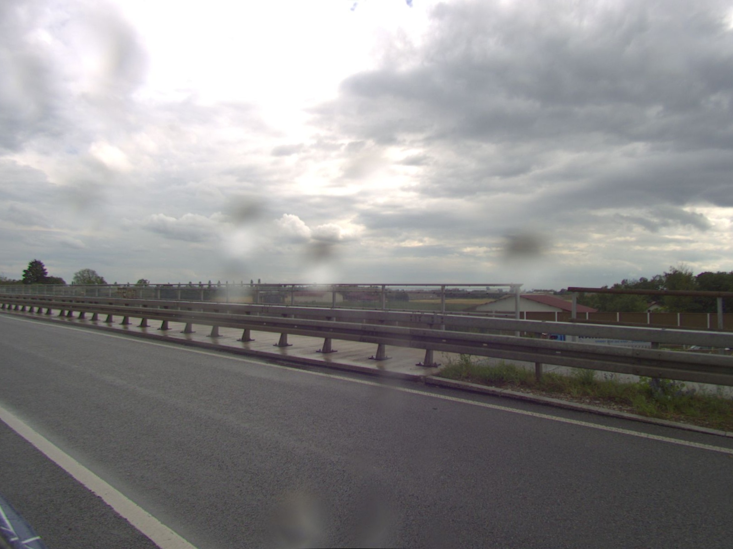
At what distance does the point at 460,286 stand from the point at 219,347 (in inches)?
219

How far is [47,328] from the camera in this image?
49.9ft

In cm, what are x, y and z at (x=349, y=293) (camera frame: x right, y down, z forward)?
(-47, 50, 1275)

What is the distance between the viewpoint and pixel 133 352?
386 inches

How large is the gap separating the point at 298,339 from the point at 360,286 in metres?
2.45

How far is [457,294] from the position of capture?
10.6m

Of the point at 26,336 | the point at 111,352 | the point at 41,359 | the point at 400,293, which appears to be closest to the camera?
the point at 41,359

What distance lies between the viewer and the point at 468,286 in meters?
10.4

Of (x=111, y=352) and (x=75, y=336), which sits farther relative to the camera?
(x=75, y=336)

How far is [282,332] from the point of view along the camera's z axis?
9.25m

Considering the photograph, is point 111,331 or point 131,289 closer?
point 111,331

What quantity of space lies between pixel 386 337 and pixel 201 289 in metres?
12.3

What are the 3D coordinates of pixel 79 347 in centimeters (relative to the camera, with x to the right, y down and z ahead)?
(-662, 164, 1038)

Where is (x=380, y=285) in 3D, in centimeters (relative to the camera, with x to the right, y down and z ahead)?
(35, 29, 1205)

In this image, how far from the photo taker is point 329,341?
8775 millimetres

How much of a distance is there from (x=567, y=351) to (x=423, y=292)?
5.70 m

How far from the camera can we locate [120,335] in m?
13.0

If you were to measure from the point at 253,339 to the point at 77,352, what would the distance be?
3698mm

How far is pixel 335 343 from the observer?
10.3 m

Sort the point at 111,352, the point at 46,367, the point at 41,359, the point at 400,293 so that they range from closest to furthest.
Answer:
1. the point at 46,367
2. the point at 41,359
3. the point at 111,352
4. the point at 400,293

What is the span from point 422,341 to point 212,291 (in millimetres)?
12311

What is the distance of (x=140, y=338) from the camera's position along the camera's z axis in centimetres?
1210

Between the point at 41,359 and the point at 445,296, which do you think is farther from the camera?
the point at 445,296
